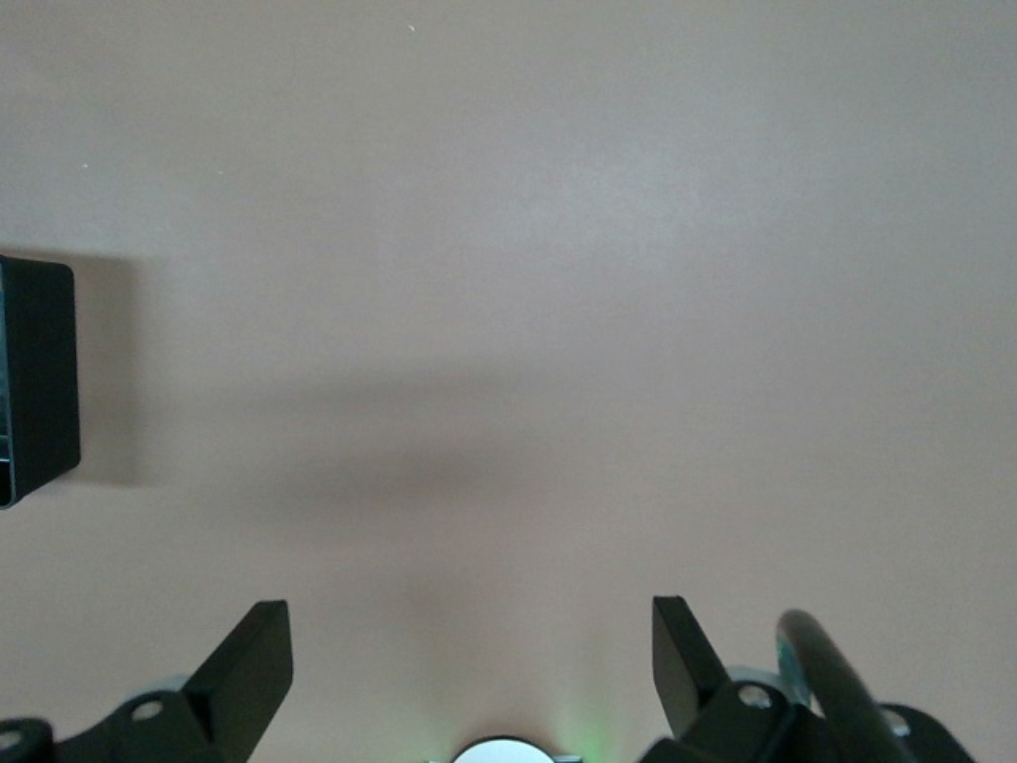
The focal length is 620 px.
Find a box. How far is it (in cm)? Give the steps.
Location: (32, 374)
Opposite edges: (40, 261), (40, 487)
Size in pixels = 487 − 261 = 226 px
Physical size ≈ 22.0 cm
Depth = focal length × physical size / size in pixels = 620 × 22.0 / 226 = 60.4 cm
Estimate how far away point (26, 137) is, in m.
0.616
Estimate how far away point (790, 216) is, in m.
0.610
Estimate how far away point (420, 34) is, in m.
0.589
